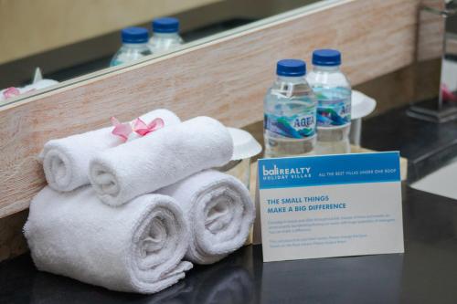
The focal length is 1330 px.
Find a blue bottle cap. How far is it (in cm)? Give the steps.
Pixel: (291, 68)
Edges: (276, 68), (305, 68)
Size in pixels = 305 - 276 = 29 px
Real size ≈ 3.0 cm
Distance = focal length × real size / size in pixels = 1330 × 3.0 / 29 = 137.6 cm
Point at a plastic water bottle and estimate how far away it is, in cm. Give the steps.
Pixel: (331, 102)
Edges: (325, 49), (335, 152)
Size in pixels = √((335 - 325)² + (152 - 49)²) = 103 px
Real size ≈ 11.2 cm
Distance = focal length × real size / size in pixels = 1330 × 11.2 / 103 = 144.6 cm
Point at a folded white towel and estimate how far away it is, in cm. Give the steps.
Pixel: (108, 239)
Edges: (24, 226), (185, 252)
Size in pixels = √((185 - 24)² + (252 - 226)²) = 163 px
Real size ≈ 15.0 cm
Distance = focal length × real size / size in pixels = 1330 × 15.0 / 163 = 122.4 cm
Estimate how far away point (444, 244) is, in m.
1.341
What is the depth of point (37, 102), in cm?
127.9
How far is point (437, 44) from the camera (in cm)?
171.1
